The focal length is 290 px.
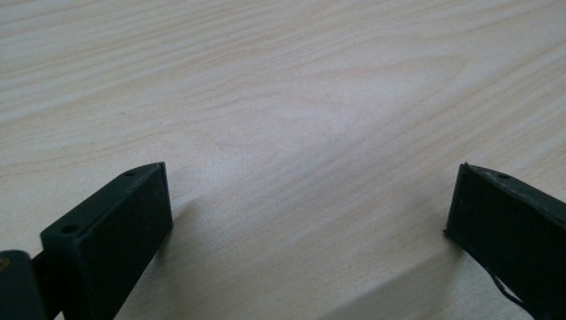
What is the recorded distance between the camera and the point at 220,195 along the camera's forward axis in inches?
4.14

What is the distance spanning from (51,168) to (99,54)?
0.061m

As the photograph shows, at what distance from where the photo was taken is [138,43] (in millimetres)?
141

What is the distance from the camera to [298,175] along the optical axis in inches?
4.27

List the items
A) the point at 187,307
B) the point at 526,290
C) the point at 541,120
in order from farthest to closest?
the point at 541,120 → the point at 187,307 → the point at 526,290

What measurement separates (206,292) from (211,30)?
12.1 centimetres

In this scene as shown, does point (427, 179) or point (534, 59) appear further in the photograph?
point (534, 59)

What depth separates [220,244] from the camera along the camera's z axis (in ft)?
0.319

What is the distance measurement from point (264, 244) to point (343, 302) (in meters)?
0.030

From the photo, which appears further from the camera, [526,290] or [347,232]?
[347,232]

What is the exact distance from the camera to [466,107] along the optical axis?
0.400 ft

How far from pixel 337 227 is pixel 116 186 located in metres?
0.069

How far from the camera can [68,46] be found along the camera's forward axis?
0.141 m

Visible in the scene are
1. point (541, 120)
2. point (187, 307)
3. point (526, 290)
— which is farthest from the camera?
point (541, 120)

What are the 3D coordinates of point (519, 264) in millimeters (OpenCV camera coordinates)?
(53, 23, 64)

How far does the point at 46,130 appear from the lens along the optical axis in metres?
0.119

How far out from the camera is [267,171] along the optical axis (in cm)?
10.9

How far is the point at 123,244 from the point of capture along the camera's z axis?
66 millimetres

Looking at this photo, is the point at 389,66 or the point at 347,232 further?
the point at 389,66

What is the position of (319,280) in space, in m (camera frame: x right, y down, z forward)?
(0.012, 0.039, 0.092)

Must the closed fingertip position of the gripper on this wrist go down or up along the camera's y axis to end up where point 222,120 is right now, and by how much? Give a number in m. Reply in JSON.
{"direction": "up", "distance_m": 0.023}

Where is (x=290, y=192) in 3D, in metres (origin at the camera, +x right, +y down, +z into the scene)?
(0.003, 0.012, 0.105)

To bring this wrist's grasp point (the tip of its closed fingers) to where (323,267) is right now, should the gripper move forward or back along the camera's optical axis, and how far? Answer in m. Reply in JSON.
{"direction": "back", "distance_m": 0.018}

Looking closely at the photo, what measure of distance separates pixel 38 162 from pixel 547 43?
0.232 metres

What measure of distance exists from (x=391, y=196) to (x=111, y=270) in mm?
88

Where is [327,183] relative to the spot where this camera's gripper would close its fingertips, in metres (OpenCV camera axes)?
(0.006, 0.002, -0.006)

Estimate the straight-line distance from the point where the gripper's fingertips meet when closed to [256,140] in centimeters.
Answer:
2.5
